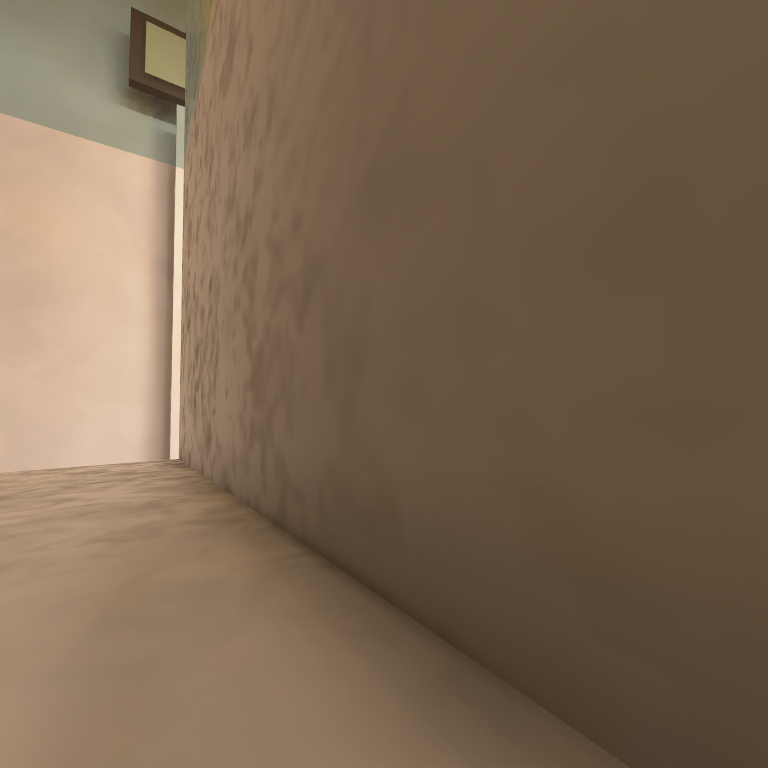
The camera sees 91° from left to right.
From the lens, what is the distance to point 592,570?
66 mm

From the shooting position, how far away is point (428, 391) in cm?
10.4

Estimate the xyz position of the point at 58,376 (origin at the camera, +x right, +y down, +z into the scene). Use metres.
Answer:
(-1.365, -0.031, 1.564)

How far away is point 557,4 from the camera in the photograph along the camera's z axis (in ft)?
0.243

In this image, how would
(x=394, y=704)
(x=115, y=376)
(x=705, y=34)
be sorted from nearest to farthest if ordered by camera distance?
(x=705, y=34), (x=394, y=704), (x=115, y=376)

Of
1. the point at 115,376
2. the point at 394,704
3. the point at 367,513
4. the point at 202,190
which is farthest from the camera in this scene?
the point at 115,376

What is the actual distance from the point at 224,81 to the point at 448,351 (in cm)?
44.0

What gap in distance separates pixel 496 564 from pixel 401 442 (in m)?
0.043

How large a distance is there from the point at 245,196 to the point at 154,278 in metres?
1.843

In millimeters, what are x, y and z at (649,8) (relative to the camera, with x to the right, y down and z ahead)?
(43, -61, 61)

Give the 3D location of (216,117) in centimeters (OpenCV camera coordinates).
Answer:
(-18.3, -29.1, 40.7)

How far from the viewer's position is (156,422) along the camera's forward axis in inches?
68.61

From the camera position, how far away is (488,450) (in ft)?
0.282

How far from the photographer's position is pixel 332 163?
15.9cm

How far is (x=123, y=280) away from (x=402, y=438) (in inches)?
81.67

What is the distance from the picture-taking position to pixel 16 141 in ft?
5.120

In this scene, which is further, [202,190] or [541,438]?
[202,190]

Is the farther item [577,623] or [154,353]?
[154,353]

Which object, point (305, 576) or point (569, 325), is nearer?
point (569, 325)

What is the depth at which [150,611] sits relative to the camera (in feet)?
0.382

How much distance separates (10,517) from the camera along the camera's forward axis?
0.820 ft

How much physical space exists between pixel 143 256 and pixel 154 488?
6.063ft

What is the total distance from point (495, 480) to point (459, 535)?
1.9cm
